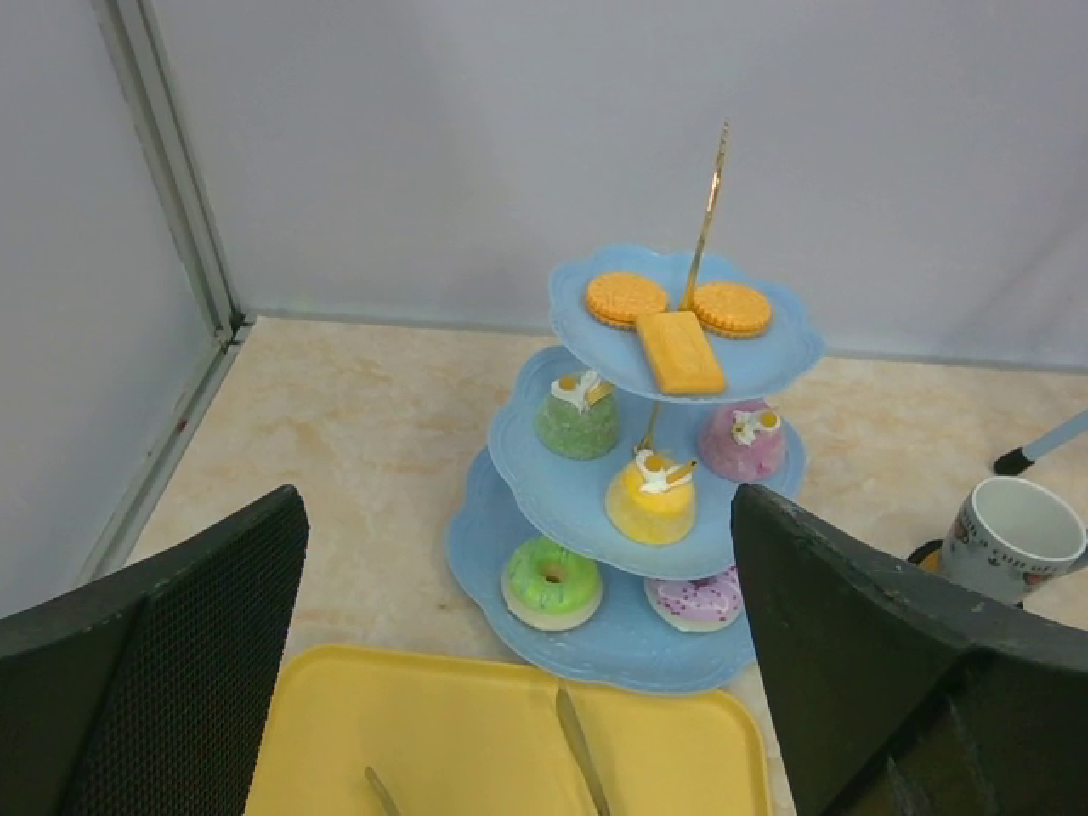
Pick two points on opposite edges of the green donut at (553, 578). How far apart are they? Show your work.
Physical span: about 6.5 cm
Edges: (510, 558), (596, 603)
Span in the image = sqrt((596 - 510)^2 + (603 - 558)^2) = 97 px
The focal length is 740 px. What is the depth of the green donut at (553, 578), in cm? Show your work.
Distance = focal length * physical span / span in the image = 740 * 6.5 / 97 = 49.6 cm
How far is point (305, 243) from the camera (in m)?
0.722
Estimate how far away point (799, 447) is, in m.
0.482
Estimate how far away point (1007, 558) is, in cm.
45.9
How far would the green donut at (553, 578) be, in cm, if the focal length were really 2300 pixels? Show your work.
Distance = focal length * physical span / span in the image = 2300 * 6.5 / 97 = 154.1 cm
